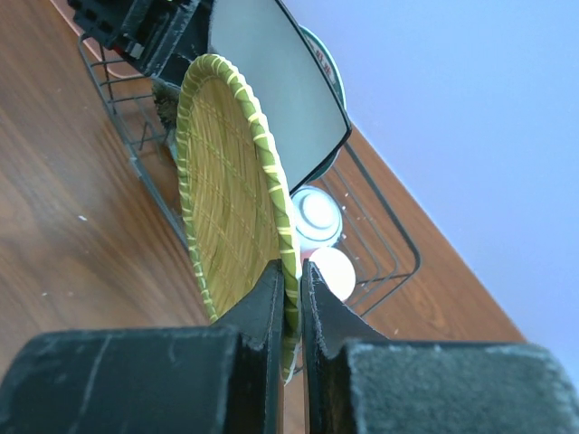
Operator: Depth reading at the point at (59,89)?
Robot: Around 43.6 centimetres
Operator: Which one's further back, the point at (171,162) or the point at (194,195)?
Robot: The point at (171,162)
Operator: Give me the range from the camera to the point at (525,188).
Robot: Around 53.9 centimetres
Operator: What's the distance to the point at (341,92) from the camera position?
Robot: Around 38.1 centimetres
